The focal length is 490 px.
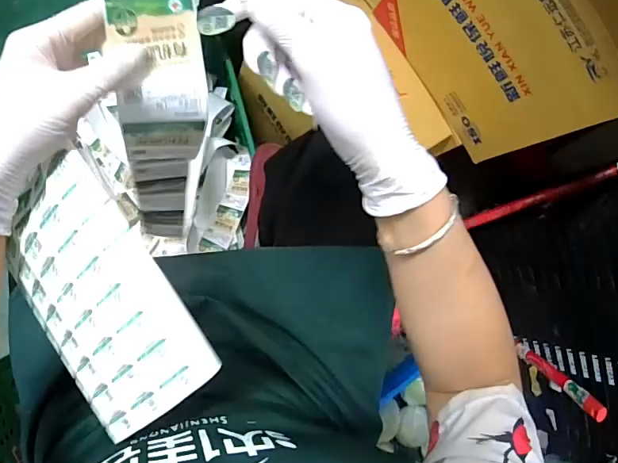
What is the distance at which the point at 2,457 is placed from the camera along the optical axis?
1.854ft

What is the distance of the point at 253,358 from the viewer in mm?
511

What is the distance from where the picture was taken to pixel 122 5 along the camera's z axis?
252 mm

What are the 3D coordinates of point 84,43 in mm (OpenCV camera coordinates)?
(-124, -116, 255)

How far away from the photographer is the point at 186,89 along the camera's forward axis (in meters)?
0.291

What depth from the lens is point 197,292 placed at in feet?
1.704

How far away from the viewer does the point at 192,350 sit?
270 mm

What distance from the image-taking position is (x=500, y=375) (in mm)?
355

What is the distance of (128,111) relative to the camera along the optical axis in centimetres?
28.2

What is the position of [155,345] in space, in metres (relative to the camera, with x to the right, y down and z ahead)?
(-0.087, 0.065, 0.265)

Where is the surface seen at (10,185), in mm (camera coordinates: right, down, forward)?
(-169, -31, 244)

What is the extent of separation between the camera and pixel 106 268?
264mm
